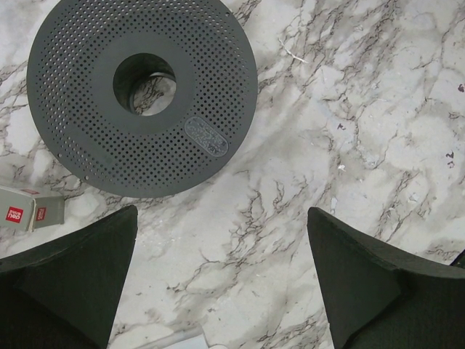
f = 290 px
Input: Give the vector from the gripper fingertips to the red label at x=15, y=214 in millimeters, in the camera frame with x right, y up, z backward.
Output: -192, -14, -106
Input: I'm trying to figure out where the black perforated spool is compared to the tips of the gripper fingers. Can you give me x, y, z in millimeters? The axes follow the camera: x right, y up, z backward.
Output: -114, 132, -96
